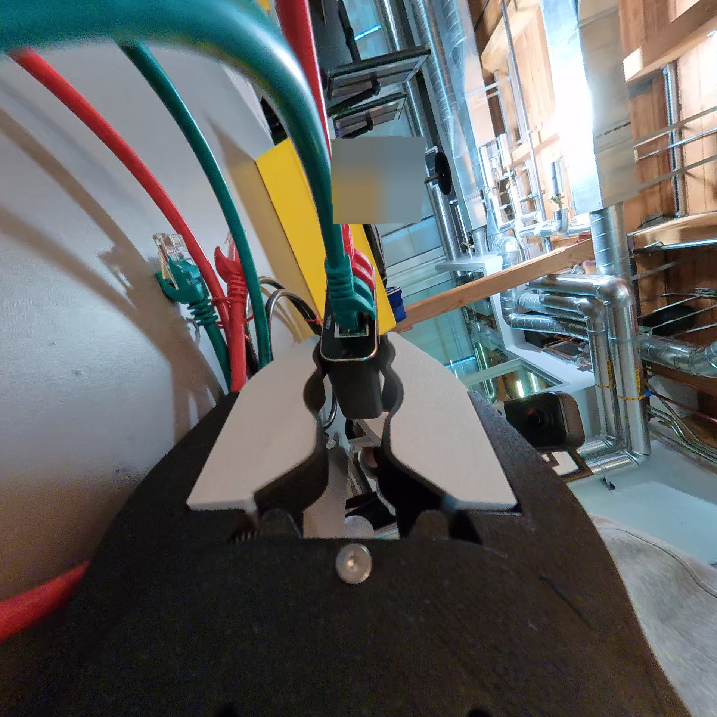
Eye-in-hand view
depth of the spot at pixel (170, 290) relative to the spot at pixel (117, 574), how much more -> by 7.4 cm
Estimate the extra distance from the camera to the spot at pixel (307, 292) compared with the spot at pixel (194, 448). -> Around 35.3 cm, I think.
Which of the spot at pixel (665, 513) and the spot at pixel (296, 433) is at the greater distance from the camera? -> The spot at pixel (665, 513) is farther.
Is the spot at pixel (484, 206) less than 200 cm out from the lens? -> Nope.
